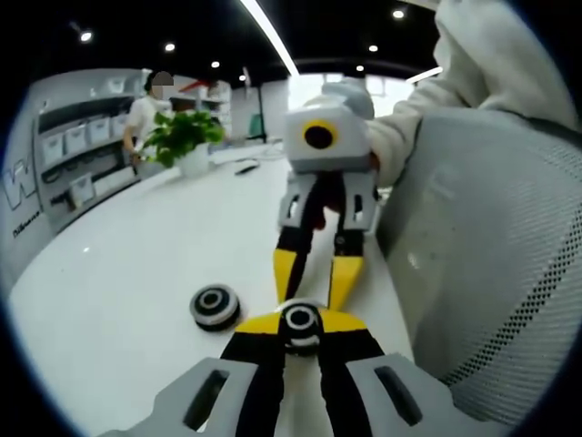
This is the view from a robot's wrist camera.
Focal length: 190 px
Need to know if the potted plant located at [182, 142] is further from the camera than the wheel located at [300, 317]. (yes/no) Yes.
Please report the distance between the lens and point [194, 165]. 687 mm.
Tell me the distance from the camera to point [250, 359]. 60 mm.
Determine the distance from the wheel located at [300, 317] to the potted plant located at [182, 142]. 749 mm.
camera distance: point [429, 204] less than point [379, 131]? (yes/no) Yes.
Where along the depth axis is point [207, 262], counting from the camera? 209 mm.
What is the distance between point [250, 359] and point [207, 262], measured point to point? 172 mm.
Report the depth value at point [427, 251]. 164 mm.
